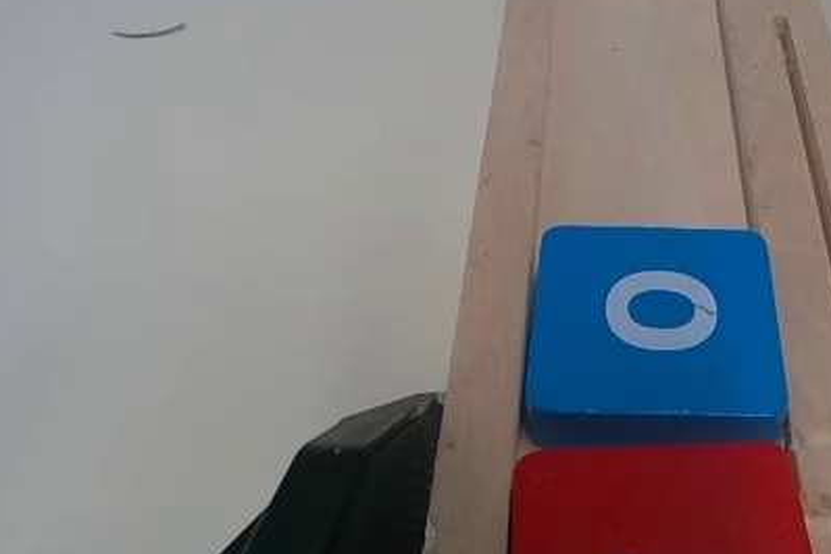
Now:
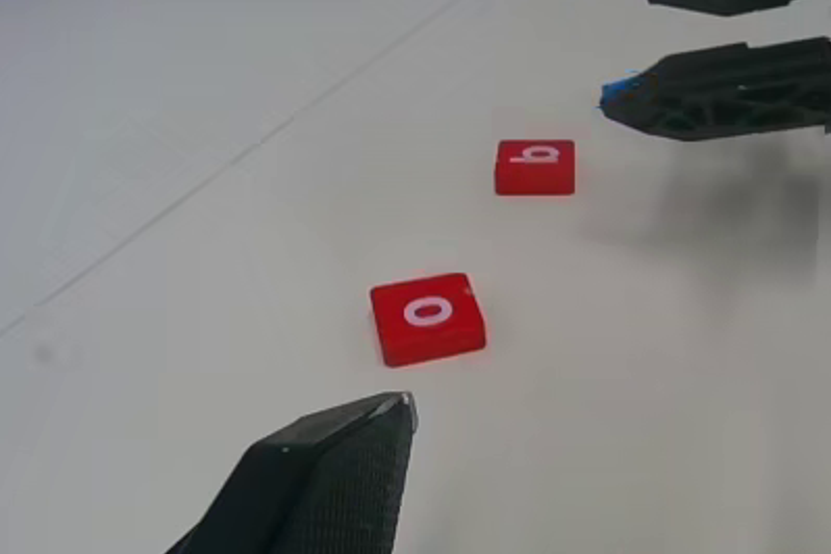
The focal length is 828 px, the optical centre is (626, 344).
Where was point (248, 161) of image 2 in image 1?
out of view
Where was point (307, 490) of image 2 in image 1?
on the gripper
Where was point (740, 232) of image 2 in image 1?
out of view
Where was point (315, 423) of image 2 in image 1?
on the gripper
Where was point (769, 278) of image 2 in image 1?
out of view
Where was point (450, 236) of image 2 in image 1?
out of view
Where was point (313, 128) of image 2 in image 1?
out of view
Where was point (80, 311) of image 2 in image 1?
out of view
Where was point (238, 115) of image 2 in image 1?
out of view
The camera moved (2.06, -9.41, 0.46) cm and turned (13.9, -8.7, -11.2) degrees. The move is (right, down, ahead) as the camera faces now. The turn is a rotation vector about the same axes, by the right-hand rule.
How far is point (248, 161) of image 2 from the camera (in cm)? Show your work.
Match in image 1: out of view, so can't triangulate
Depth ≈ 33.4 cm
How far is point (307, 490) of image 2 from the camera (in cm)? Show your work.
Match in image 1: it moves with the camera, so can't triangulate
Depth ≈ 7.2 cm
